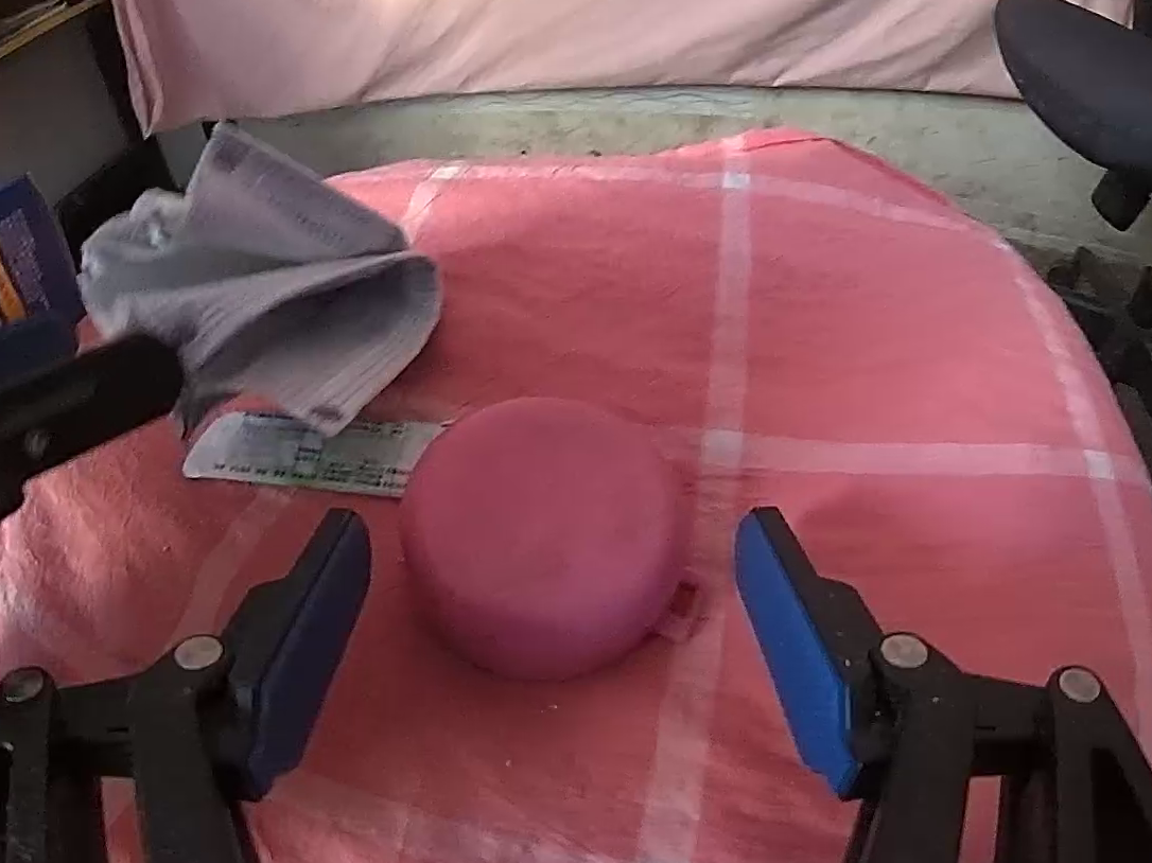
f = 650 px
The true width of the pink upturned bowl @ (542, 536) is 2 in.
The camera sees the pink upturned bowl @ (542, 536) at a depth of 4 in.
